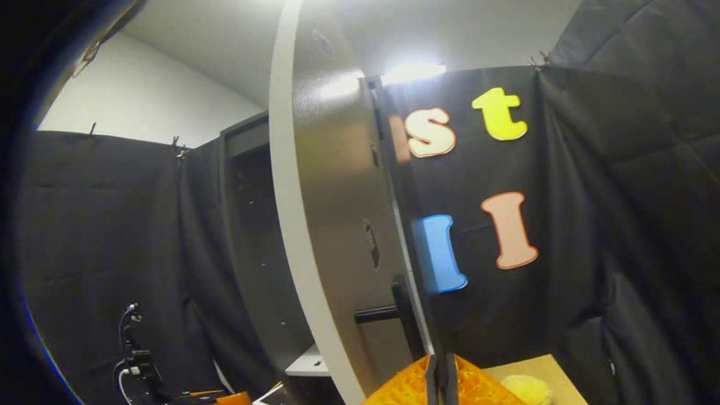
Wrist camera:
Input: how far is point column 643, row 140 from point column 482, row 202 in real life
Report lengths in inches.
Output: 24.5
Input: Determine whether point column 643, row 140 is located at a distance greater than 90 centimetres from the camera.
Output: no
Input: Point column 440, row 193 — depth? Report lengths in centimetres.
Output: 100.5
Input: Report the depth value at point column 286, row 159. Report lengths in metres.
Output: 0.120
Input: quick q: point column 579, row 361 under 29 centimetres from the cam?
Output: no
